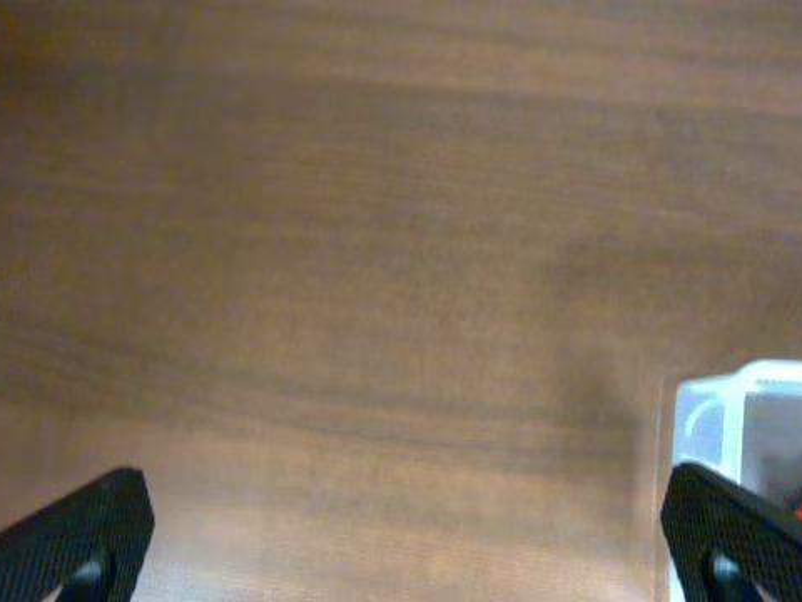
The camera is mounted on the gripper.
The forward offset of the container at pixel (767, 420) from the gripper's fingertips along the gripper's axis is 22.3 cm.
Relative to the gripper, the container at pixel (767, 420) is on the right.
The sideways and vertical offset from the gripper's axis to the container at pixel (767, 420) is 24.3 cm to the right and 16.1 cm down.
